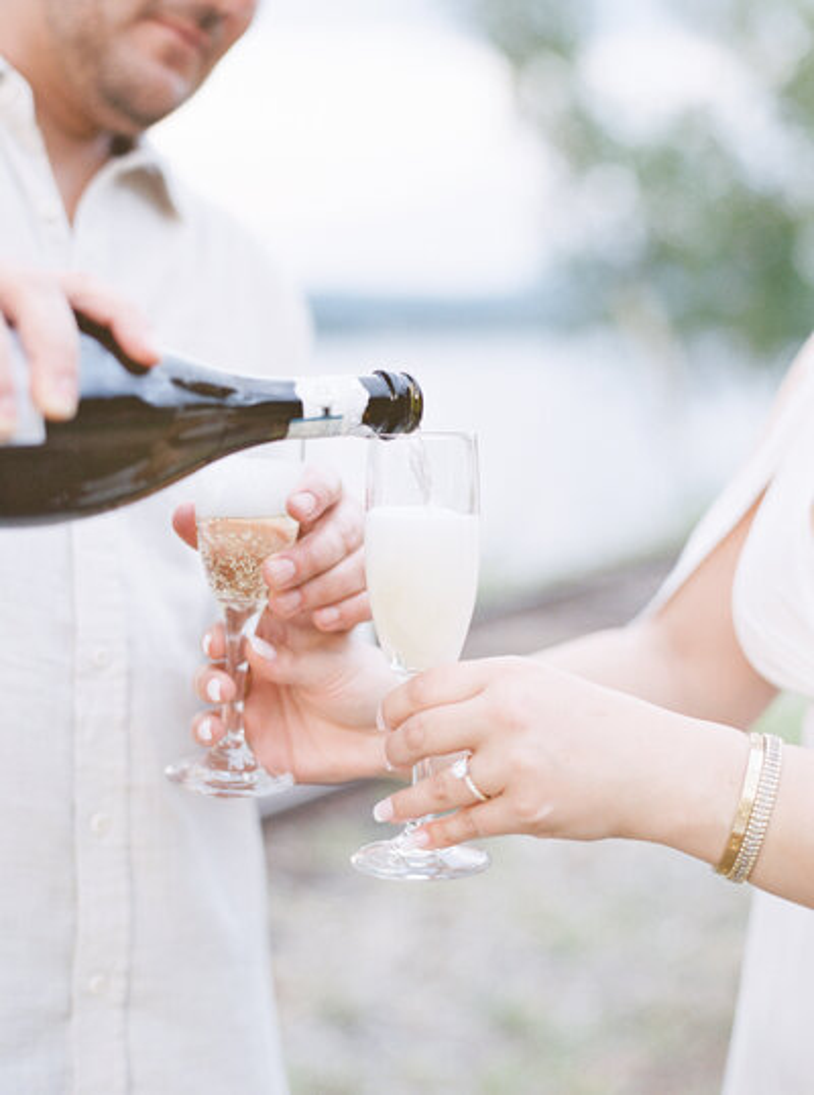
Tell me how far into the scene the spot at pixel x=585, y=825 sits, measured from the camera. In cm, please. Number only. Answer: 77.0
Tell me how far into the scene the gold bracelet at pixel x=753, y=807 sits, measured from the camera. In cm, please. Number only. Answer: 76.9
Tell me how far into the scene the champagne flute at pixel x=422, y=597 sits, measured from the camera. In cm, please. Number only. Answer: 83.5
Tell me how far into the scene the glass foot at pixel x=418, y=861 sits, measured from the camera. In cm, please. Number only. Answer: 82.3
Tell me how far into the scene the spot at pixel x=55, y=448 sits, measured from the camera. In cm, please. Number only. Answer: 72.9
